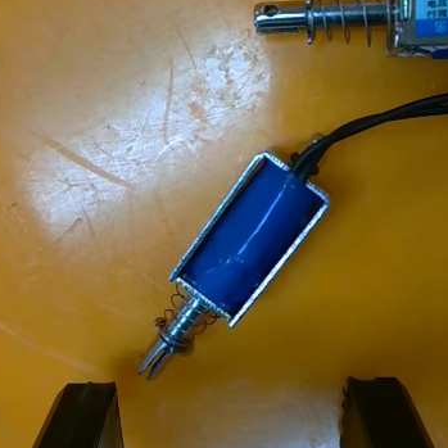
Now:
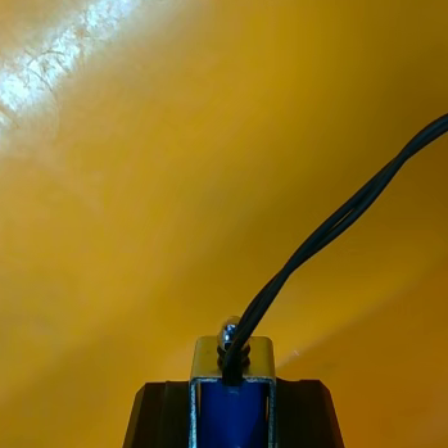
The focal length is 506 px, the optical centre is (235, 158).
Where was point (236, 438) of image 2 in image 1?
moved
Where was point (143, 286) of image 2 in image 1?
out of view
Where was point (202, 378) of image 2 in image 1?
moved
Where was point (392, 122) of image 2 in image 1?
out of view
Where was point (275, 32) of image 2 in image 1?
out of view
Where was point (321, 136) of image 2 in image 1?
out of view
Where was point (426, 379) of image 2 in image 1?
out of view
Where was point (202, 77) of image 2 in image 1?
out of view
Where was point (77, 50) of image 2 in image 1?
out of view
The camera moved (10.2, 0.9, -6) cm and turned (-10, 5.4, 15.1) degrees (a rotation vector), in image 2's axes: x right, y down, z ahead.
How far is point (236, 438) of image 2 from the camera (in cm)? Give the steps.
Match in image 1: it moved, so can't triangulate
Depth by eye ≈ 9.2 cm
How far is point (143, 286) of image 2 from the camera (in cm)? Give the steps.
Match in image 1: out of view, so can't triangulate
Depth by eye ≈ 18.2 cm
